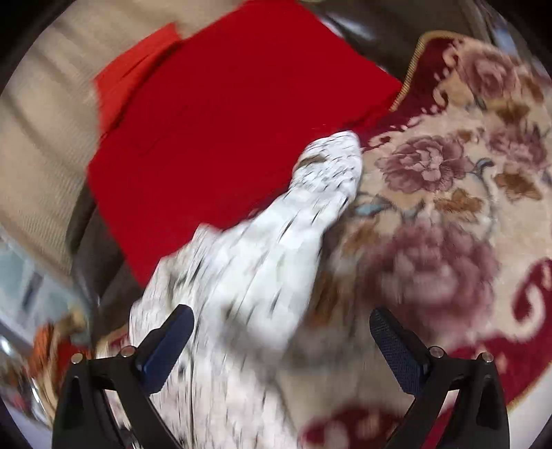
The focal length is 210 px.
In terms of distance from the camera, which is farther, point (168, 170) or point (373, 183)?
point (168, 170)

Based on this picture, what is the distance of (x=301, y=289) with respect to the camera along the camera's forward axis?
149 millimetres

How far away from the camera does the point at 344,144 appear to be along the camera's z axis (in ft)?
0.965

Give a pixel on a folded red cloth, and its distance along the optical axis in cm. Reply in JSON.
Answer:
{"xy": [224, 121], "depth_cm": 40.6}

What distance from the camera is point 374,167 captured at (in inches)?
10.63

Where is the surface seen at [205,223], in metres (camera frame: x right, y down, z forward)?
(-0.171, -0.045, 0.464)

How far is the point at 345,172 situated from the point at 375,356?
20.6 cm

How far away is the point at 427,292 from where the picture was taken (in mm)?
146

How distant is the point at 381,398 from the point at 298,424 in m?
0.075

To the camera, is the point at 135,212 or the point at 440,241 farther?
the point at 135,212

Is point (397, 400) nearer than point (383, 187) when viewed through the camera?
Yes

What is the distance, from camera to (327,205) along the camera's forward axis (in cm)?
18.6

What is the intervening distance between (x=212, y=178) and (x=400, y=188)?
37.7 cm

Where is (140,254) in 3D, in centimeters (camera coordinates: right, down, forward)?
(-39.2, 3.2, 50.7)

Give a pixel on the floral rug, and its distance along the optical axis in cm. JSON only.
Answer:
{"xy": [448, 207], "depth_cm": 16.7}

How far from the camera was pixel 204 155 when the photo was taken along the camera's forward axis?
432mm

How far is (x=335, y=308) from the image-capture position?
7.48 inches

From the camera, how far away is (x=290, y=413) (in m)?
0.143

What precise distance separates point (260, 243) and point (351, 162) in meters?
0.185
